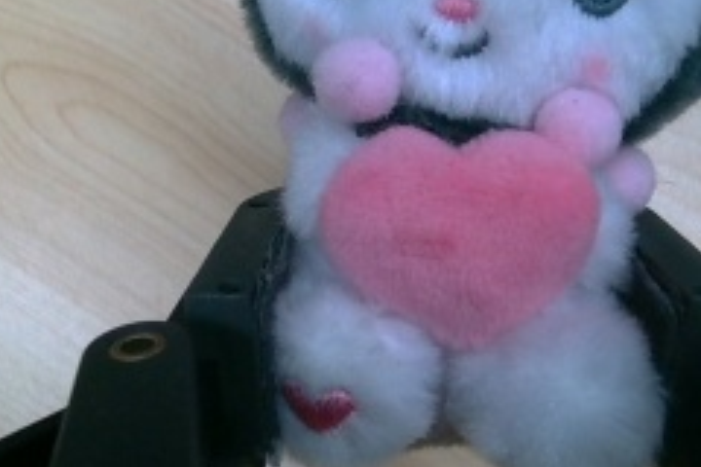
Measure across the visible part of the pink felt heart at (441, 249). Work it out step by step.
Physical span: about 2.1 cm
Endpoints: (403, 313), (511, 133)
Span in pixels = sqrt((511 - 403)^2 + (313 - 133)^2) = 210 px
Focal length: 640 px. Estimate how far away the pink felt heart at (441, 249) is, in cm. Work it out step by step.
Distance = focal length * physical span / span in pixels = 640 * 2.1 / 210 = 6.4 cm
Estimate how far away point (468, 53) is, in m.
0.07
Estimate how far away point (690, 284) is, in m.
0.07
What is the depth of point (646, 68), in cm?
6.6
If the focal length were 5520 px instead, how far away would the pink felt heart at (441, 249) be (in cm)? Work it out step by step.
Distance = focal length * physical span / span in pixels = 5520 * 2.1 / 210 = 55.2 cm
